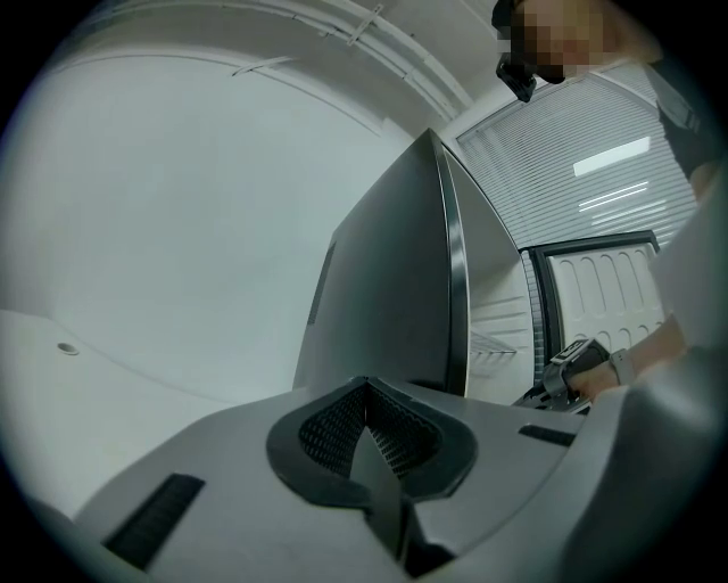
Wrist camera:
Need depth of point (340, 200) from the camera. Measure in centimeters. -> Close to 56.3 centimeters.
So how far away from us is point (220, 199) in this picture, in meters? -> 0.347 meters.
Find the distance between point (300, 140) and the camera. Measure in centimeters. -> About 53.4 centimeters from the camera.
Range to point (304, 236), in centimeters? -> About 46.1 centimeters.
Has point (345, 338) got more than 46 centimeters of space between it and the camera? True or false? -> false
